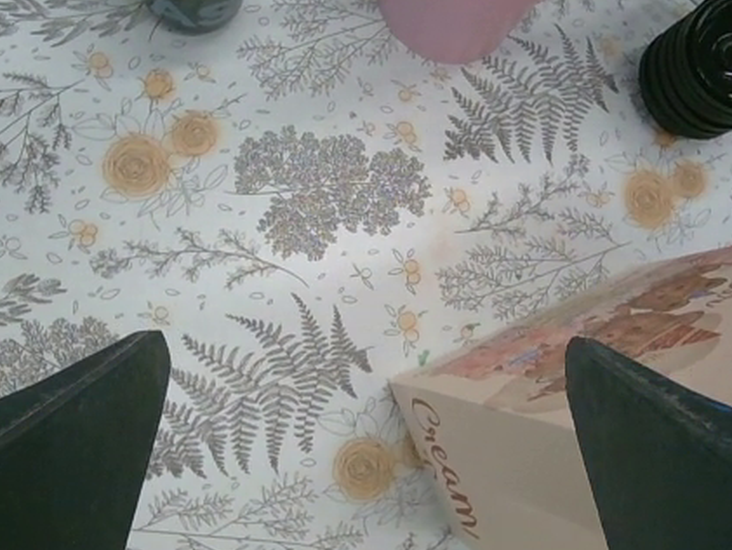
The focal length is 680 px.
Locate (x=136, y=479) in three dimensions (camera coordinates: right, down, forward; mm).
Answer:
(-45, 40, 134)

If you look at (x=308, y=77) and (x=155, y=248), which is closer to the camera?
(x=155, y=248)

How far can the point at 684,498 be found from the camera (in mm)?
94

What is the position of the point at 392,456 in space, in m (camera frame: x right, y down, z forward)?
(0.017, 0.117, 0.440)

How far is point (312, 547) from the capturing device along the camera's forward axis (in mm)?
421

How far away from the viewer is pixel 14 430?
0.297 feet

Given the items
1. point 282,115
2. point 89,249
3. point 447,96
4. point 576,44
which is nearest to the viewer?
point 89,249

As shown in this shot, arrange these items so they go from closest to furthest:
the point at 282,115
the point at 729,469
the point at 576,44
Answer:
the point at 729,469 → the point at 282,115 → the point at 576,44

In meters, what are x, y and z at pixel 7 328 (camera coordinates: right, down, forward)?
(-0.208, 0.031, 0.396)

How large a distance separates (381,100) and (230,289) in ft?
0.545

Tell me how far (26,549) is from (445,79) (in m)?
0.442

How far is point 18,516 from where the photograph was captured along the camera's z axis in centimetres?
8.9

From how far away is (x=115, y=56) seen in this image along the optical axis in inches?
16.94

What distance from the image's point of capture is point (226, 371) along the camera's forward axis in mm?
422

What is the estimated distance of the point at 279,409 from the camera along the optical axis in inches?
16.78

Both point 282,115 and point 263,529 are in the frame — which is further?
point 282,115

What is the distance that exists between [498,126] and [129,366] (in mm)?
405

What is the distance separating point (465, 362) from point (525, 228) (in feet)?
0.423

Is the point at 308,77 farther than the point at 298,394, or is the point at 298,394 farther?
the point at 308,77

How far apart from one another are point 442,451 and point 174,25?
307 mm

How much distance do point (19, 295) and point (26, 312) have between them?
11 mm

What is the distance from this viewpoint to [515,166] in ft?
1.600

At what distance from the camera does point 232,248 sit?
0.432 meters
